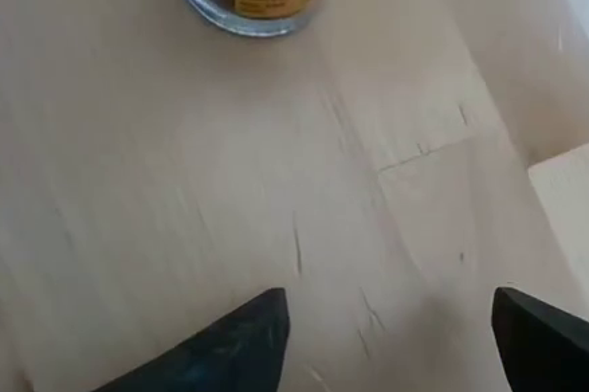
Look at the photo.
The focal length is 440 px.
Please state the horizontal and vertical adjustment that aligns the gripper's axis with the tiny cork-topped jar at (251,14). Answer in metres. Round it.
0.04 metres to the left, 0.07 metres up.

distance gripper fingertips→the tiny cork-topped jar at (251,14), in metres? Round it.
0.09 metres.

